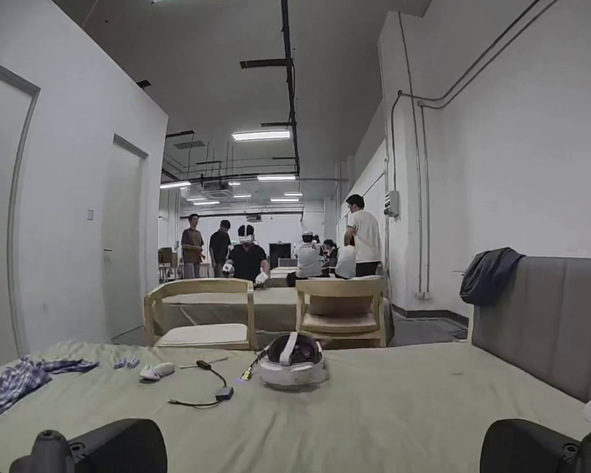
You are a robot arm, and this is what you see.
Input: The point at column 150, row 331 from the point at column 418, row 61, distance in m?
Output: Straight-line distance, the point at column 150, row 331 to the point at column 418, row 61: 5.02 m.
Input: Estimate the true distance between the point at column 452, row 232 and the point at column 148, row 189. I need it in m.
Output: The distance of the point at column 452, row 232 from the point at column 148, row 189 is about 4.21 m.
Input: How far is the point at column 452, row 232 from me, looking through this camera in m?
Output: In camera coordinates, the point at column 452, row 232 has a depth of 3.47 m.
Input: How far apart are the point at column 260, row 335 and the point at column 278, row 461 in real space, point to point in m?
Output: The point at column 260, row 335 and the point at column 278, row 461 sit about 1.68 m from each other.
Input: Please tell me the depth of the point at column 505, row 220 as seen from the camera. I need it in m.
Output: Along the camera's viewing axis, the point at column 505, row 220 is 2.32 m out.
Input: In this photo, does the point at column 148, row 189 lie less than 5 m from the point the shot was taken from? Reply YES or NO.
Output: YES
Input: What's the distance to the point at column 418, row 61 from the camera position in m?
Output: From where the picture was taken, the point at column 418, row 61 is about 3.79 m away.
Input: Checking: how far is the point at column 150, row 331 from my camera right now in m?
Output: The camera is separated from the point at column 150, row 331 by 1.17 m.
